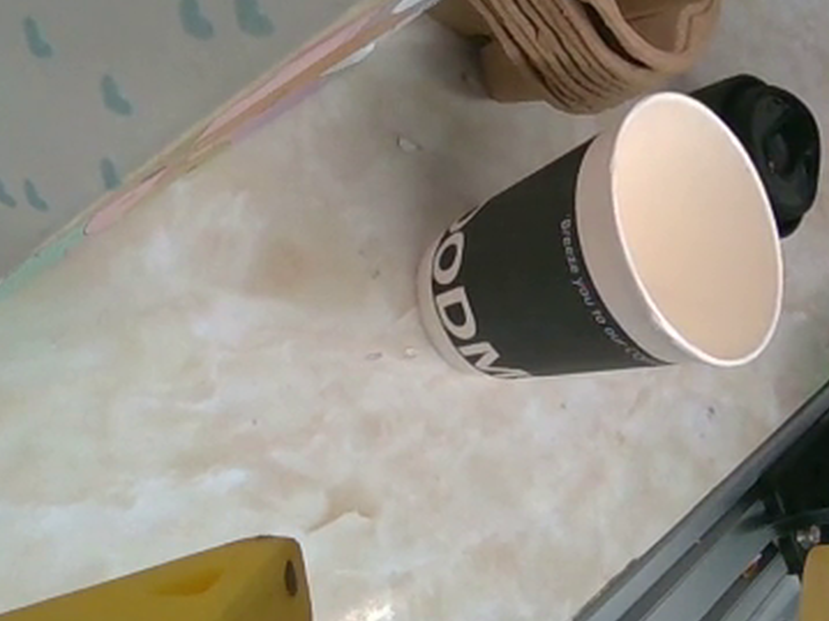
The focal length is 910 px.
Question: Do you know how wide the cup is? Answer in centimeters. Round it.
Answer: 7 centimeters

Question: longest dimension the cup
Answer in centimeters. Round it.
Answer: 12 centimeters

